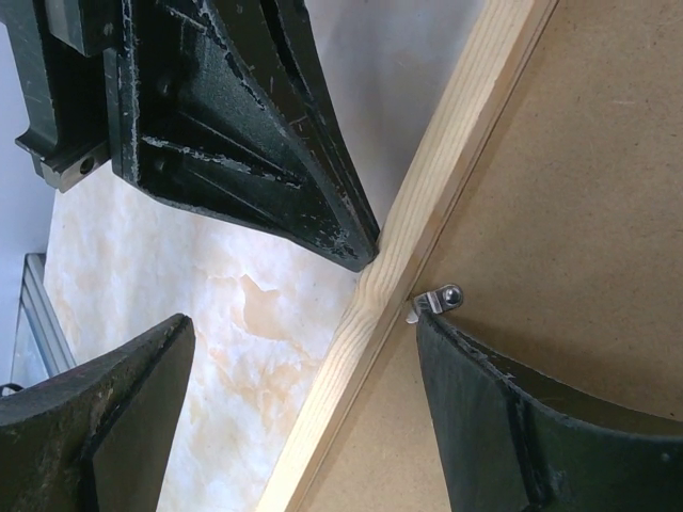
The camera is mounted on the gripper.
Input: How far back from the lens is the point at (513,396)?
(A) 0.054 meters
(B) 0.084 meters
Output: B
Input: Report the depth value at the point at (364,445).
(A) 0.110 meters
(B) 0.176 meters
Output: B
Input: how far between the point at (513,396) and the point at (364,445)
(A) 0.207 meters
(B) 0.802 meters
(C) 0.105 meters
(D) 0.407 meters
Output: C
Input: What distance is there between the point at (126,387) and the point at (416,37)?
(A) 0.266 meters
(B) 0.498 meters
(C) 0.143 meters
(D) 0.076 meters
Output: C
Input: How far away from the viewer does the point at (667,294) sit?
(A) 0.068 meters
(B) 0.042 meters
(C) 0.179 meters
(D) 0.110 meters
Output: D
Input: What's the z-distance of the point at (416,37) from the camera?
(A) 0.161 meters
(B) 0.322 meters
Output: A
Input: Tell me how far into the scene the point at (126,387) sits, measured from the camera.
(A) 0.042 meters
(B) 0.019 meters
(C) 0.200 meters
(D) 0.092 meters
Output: D
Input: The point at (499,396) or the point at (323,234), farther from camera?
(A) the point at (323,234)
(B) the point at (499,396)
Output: A
